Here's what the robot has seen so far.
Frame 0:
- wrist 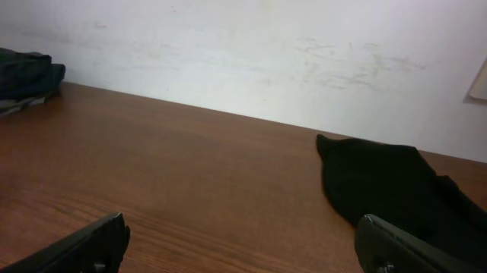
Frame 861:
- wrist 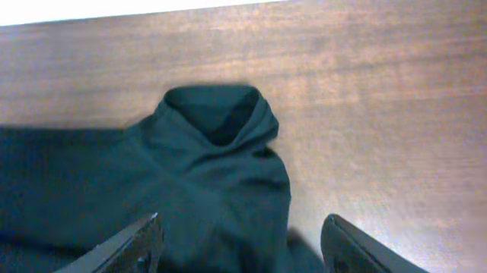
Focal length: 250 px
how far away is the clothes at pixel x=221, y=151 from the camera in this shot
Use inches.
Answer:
10.9 in
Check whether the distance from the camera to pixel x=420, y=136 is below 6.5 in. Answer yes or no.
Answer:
no
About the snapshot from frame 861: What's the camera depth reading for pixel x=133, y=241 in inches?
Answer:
2.8 in
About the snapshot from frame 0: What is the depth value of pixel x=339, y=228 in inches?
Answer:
13.2 in
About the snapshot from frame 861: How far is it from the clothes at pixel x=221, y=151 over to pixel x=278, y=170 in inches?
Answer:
2.7 in
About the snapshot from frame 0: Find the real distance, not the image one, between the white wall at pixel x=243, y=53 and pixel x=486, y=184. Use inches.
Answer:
22.1 in
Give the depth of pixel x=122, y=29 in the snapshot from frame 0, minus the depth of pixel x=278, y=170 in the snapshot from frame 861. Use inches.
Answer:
14.1 in
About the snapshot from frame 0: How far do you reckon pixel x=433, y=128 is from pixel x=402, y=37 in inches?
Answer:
8.7 in
